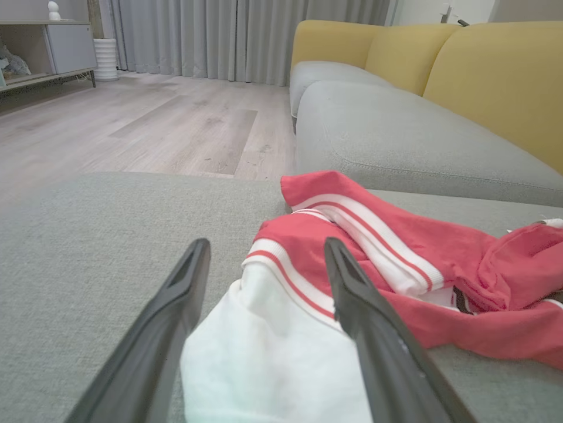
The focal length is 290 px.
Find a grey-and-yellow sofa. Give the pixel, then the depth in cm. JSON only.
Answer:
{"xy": [417, 129], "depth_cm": 72.7}

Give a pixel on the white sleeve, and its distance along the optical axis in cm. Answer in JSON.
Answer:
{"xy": [265, 352], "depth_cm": 14.2}

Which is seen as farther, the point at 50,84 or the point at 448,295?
the point at 50,84

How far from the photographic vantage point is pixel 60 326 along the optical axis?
6.55 inches

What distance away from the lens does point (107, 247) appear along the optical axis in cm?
23.6

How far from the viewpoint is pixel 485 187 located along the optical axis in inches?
23.54

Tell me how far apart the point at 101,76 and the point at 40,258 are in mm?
3100

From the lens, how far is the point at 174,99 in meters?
2.319

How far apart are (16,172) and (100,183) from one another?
109.3 centimetres

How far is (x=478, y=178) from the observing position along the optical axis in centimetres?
59.8

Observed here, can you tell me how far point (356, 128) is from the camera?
71.8cm

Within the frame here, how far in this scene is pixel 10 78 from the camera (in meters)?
1.709

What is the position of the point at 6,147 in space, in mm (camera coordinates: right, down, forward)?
(-1276, -303, 1236)

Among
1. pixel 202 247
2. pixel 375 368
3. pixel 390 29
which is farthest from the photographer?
pixel 390 29

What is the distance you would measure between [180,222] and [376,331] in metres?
0.239

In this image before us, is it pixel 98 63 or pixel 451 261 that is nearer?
pixel 451 261

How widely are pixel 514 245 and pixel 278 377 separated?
0.219 meters

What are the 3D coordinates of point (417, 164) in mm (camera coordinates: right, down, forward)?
(277, -94, 601)

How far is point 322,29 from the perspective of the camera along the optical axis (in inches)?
100.37
